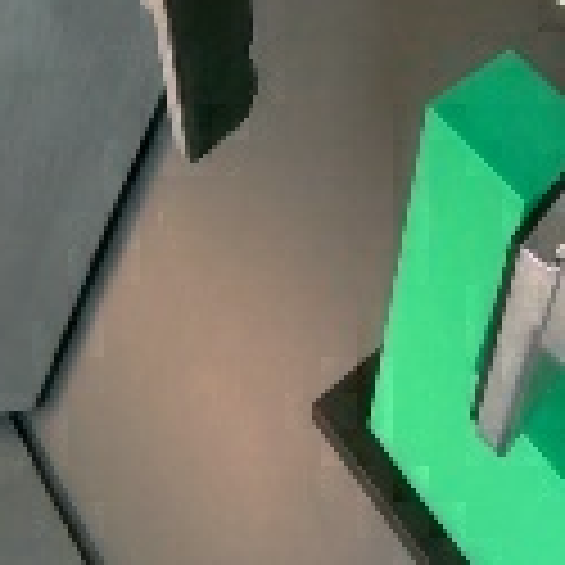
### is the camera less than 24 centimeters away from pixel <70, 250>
No.

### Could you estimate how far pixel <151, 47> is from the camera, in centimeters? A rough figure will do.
33

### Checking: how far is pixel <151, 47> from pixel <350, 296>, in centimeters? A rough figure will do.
13

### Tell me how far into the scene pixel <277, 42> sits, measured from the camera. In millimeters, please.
309

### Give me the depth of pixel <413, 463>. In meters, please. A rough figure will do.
0.22

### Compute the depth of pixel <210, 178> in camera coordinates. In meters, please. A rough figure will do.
0.33

